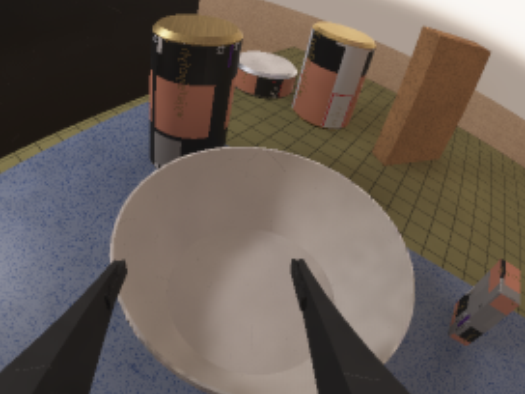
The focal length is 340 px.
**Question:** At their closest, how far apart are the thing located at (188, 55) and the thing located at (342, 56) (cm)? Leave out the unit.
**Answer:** 12.2

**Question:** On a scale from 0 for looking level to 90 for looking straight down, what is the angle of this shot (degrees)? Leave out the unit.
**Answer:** 43

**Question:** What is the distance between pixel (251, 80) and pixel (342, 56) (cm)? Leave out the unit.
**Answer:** 11.9

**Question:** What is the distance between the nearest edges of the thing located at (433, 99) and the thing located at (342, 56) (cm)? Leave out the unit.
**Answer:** 4.6

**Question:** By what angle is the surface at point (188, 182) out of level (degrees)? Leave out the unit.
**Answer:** 72

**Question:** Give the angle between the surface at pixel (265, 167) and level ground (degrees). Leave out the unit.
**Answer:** 78

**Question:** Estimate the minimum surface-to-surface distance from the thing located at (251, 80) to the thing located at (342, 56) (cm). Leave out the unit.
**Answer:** 1.3

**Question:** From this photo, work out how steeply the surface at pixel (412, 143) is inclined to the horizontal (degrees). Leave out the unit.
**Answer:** 90

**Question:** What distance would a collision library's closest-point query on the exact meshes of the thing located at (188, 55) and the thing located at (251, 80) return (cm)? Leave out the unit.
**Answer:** 11.8

